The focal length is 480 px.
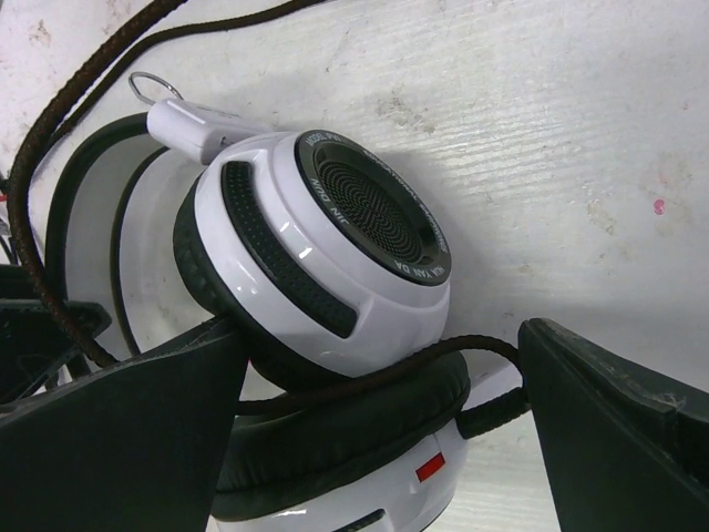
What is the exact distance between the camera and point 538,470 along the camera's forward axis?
198 millimetres

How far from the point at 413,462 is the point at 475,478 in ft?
0.265

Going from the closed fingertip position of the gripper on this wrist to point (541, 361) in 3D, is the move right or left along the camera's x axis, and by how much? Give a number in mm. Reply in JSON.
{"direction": "right", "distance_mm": 41}

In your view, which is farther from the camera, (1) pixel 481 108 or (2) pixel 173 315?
(2) pixel 173 315

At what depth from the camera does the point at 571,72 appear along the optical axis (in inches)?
6.78

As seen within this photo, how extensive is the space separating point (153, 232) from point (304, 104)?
0.395 ft

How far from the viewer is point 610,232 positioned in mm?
173

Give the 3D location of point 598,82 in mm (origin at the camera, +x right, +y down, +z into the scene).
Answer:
(89, -67, 168)

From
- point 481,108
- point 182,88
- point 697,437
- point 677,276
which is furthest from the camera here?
point 182,88

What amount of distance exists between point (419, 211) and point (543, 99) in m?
0.064

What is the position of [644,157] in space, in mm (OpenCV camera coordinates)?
(105, -39, 165)

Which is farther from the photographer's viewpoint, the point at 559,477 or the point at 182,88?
the point at 182,88

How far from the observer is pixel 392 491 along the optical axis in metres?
0.145

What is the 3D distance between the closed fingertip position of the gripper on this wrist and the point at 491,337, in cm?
5.7

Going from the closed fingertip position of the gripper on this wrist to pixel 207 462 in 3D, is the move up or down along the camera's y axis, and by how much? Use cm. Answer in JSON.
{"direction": "down", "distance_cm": 2.9}

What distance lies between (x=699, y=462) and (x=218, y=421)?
10.3cm

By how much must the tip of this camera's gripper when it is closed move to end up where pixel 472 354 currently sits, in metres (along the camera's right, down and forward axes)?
(0.042, 0.020, 0.055)

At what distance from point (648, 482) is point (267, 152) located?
131 millimetres

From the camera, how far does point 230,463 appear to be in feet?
0.437

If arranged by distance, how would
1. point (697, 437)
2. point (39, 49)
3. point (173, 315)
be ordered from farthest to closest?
point (39, 49), point (173, 315), point (697, 437)

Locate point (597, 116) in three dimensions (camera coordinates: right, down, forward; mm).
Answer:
(90, -55, 170)

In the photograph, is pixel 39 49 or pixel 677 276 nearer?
pixel 677 276

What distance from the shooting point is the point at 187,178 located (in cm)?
26.5

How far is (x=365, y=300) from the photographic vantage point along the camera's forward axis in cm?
14.3

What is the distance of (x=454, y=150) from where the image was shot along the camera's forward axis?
19.6 cm

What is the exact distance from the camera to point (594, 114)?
0.559 ft

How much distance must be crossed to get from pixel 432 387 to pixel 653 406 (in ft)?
0.267
